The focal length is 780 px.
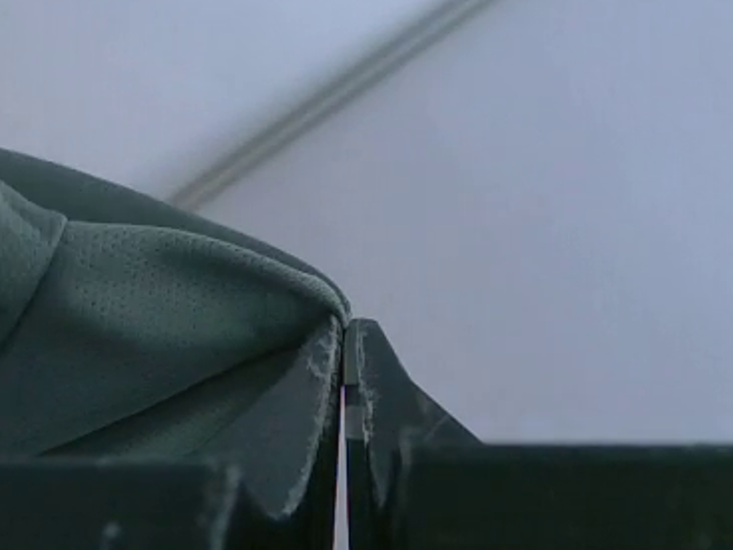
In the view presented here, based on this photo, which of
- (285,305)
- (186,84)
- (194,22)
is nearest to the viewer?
(285,305)

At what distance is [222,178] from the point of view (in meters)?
1.018

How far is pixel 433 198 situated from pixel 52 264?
79.1 cm

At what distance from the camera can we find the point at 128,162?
898 mm

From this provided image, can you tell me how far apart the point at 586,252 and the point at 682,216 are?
106 mm

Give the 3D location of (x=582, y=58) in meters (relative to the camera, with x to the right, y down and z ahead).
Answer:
(0.250, -0.250, 0.890)

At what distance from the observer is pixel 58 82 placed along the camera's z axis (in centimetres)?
72.0

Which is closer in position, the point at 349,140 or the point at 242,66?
the point at 242,66

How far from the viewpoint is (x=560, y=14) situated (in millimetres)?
905

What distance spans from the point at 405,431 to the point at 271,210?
93.2 centimetres

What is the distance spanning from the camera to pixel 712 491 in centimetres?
3.4

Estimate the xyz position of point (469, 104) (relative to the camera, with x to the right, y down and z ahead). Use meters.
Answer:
(0.123, -0.205, 0.929)

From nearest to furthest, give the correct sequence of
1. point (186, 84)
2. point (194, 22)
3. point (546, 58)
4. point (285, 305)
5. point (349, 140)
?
point (285, 305) < point (194, 22) < point (186, 84) < point (546, 58) < point (349, 140)

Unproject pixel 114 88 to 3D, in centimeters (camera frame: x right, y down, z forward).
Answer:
(-25.0, -18.5, 76.4)

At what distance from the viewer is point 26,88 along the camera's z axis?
0.704 meters

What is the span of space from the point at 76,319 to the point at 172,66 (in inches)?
26.46

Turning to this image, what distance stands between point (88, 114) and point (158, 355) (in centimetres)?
69.4

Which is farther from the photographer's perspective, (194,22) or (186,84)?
(186,84)

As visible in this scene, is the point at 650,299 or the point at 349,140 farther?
the point at 349,140

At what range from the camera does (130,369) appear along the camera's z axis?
0.160 m

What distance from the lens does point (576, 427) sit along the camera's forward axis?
2.764 ft

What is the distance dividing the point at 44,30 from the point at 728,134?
68.7 centimetres

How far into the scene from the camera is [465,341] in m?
0.895
